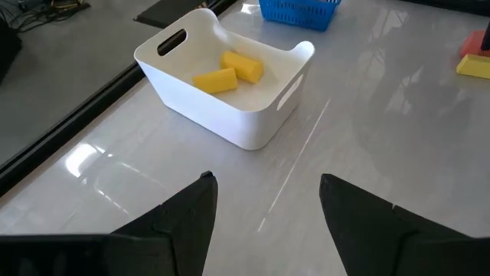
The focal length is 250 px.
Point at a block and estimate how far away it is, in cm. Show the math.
Position in the image: (249, 68)
Endpoints: (220, 59), (262, 74)
Span in the image = √((262 - 220)² + (74 - 59)²) = 45 px
True span ≈ 6.8 cm
Distance from the camera = focal length × true span / span in the image = 250 × 6.8 / 45 = 37.8 cm
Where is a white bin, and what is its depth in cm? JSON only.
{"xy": [243, 113], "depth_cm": 25.0}
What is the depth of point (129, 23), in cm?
207.8
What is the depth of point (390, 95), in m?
0.363
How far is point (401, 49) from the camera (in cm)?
42.4
